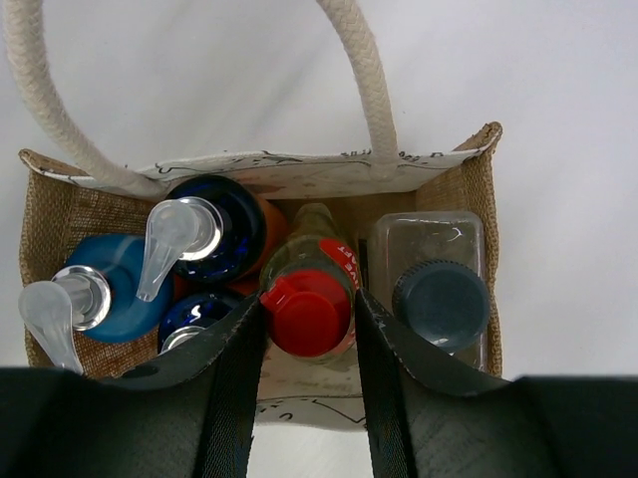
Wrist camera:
Question: is the red cap thinner than 1.5 cm across
(Y/N)
Answer: N

Question: Measure the canvas bag near (96, 198) to the cream loop handle near (74, 143), straight line. Measure in centimetres. A rough figure will do.
Answer: about 9 cm

